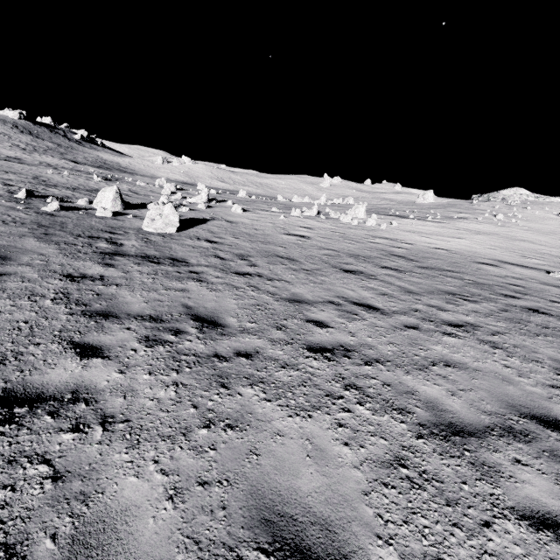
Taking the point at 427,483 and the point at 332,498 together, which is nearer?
the point at 332,498

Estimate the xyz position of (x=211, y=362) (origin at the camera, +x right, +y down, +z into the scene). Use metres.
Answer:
(-1.05, 1.27, 4.29)

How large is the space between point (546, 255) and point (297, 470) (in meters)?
23.1

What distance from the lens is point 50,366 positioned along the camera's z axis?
3709mm

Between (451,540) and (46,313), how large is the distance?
631 cm

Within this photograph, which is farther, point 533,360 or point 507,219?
point 507,219

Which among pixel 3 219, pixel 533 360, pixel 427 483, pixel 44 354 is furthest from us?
pixel 3 219

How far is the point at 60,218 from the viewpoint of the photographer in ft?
39.4

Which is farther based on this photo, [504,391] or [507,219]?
[507,219]

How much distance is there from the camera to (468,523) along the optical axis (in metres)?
2.61

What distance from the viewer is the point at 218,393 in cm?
371

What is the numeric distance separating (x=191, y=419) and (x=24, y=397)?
6.21ft

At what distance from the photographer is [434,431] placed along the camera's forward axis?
3611 millimetres

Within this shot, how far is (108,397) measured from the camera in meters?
3.36

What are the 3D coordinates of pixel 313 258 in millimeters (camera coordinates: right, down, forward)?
(1374, -874, 11422)

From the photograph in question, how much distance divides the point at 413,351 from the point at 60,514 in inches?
215

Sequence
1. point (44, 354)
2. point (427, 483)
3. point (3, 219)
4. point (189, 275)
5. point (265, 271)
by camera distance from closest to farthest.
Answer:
point (427, 483) < point (44, 354) < point (189, 275) < point (265, 271) < point (3, 219)

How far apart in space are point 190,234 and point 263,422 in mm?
10802

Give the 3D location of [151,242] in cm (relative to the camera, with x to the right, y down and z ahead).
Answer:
(-475, -138, 1038)

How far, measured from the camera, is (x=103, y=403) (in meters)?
3.27

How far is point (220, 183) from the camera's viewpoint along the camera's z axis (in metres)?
76.1

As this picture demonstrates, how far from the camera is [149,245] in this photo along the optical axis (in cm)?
1000

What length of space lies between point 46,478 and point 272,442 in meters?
2.07
